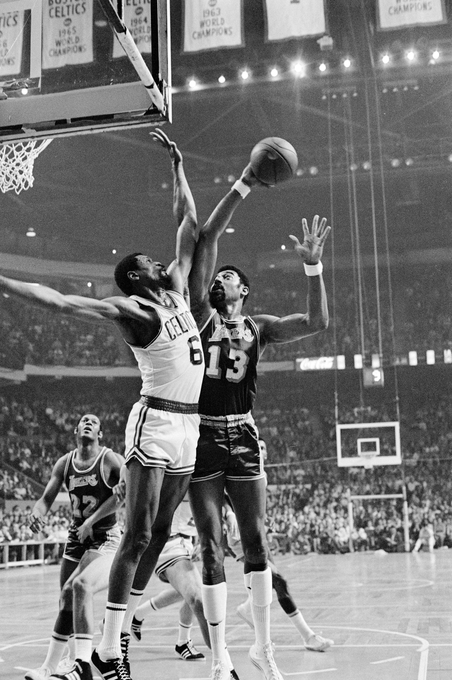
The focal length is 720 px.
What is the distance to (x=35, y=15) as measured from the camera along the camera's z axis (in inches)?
264

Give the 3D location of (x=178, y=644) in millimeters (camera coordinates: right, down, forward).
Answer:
(-386, 2453, 5781)

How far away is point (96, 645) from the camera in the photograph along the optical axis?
5.73 metres

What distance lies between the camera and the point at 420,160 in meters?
24.7

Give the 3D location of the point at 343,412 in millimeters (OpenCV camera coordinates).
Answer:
(4273, 2638, 25969)

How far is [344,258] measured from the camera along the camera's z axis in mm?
27062

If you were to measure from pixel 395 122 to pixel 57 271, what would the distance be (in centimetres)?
1308

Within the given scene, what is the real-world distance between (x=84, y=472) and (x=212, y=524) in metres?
1.53

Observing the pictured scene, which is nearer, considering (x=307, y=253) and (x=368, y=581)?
(x=307, y=253)

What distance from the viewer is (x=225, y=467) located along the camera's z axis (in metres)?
4.29

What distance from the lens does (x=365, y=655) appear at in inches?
209

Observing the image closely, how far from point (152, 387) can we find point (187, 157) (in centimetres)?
2194

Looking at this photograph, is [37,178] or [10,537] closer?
[10,537]

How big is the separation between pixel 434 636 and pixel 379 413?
19929mm

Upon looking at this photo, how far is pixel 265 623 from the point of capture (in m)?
4.24

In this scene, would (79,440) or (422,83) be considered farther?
(422,83)

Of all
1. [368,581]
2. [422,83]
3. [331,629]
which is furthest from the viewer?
[422,83]

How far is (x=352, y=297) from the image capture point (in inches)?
1065

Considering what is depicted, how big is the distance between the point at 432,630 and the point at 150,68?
5361 millimetres

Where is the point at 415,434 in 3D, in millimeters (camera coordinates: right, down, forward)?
(6746, 3350, 25484)

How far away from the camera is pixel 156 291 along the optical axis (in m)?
4.28

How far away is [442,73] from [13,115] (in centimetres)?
1856

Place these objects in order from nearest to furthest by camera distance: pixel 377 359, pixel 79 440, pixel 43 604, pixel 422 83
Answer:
1. pixel 79 440
2. pixel 43 604
3. pixel 422 83
4. pixel 377 359
